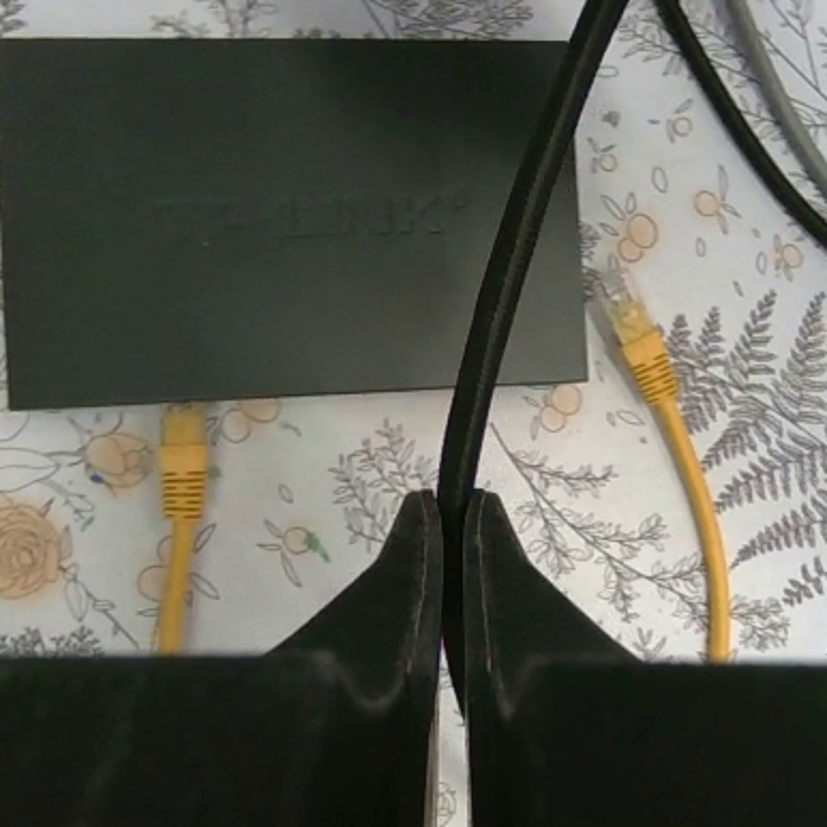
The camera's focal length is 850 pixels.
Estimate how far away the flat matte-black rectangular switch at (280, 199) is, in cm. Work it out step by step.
True size ≈ 9.8 cm
Edge pixels: (280, 39), (280, 395)
Size in the image = 395 − 39 = 356 px
Depth = focal length × true size / size in the image = 850 × 9.8 / 356 = 23.4 cm
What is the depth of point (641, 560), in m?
0.27
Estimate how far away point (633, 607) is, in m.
0.27
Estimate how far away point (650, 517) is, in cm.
27.1
